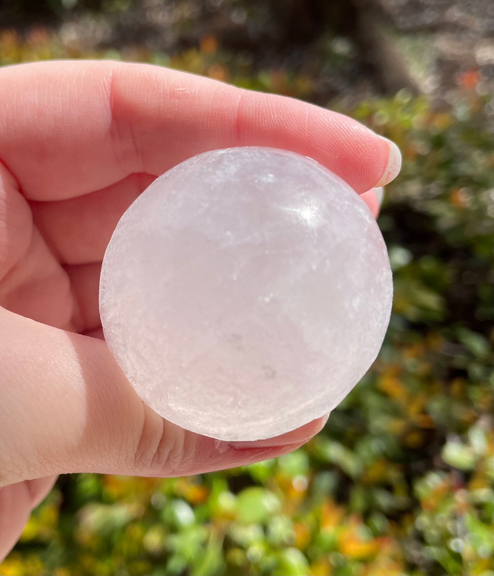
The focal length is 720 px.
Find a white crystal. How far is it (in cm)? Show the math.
Pixel: (245, 292)
Edge pixels: (148, 403), (344, 182)
Span in the image = sqrt((344 - 148)**2 + (403 - 182)**2) = 295 px
Actual span ~ 5.0 cm
Distance from the camera = focal length * actual span / span in the image = 720 * 5.0 / 295 = 12.2 cm
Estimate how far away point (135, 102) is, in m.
0.163
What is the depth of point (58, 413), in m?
0.121
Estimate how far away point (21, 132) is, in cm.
15.4
